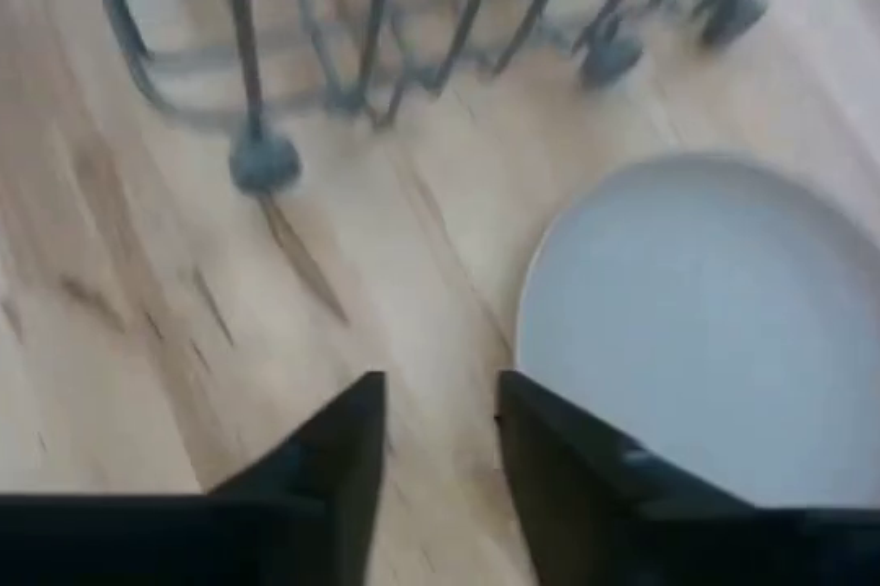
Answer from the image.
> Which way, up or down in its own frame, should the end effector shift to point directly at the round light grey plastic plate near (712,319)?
down
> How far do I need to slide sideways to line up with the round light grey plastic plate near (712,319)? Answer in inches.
5.2 inches to the right
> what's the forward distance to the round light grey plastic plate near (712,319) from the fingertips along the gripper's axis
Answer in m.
0.120 meters
